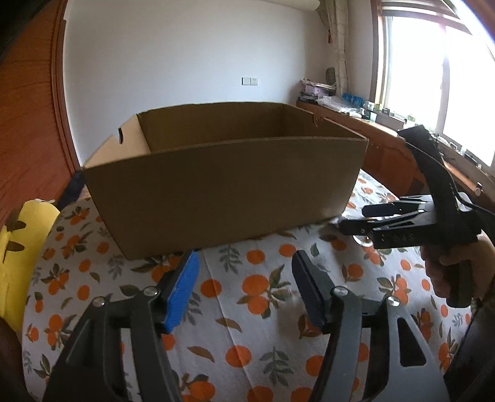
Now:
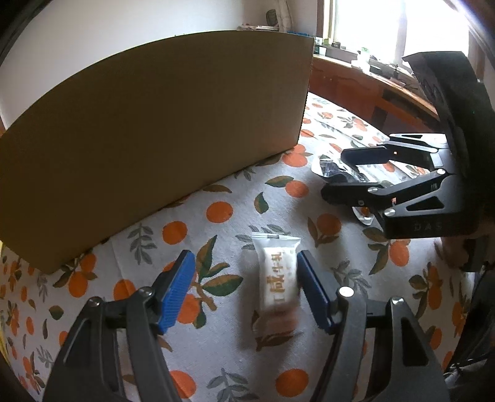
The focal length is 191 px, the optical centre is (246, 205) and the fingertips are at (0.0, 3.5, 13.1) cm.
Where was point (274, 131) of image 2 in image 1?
[331, 202]
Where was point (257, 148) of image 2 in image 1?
[315, 212]
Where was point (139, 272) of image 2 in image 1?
[226, 277]
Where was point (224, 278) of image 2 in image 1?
[286, 290]
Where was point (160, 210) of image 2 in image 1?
[245, 240]
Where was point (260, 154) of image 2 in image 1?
[317, 216]
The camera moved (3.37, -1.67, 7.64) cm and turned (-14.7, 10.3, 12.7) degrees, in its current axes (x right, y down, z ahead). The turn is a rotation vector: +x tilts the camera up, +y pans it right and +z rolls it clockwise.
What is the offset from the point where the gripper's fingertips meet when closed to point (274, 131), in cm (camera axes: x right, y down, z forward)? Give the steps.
Match in image 1: (331, 202)
Lens distortion: too large to triangulate
Estimated depth ≈ 16.2 cm
Right of the camera ≈ 2.5 cm
Down from the camera ≈ -6.7 cm
From the fingertips = (right, down, depth) - fingertips = (2.5, -6.7, 16.2) - (0.0, 3.5, 13.1) = (2.5, -10.2, 3.1) cm
Between the fingers? no
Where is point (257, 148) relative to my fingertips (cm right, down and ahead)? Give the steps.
Match in image 1: (315, 212)
Lens distortion: too large to triangulate
Estimated depth ≈ 16.6 cm
Right of the camera ≈ 1.0 cm
Down from the camera ≈ -5.1 cm
From the fingertips = (right, down, depth) - fingertips = (1.0, -5.1, 16.6) - (0.0, 3.5, 13.1) = (1.0, -8.6, 3.5) cm
Between the fingers? no
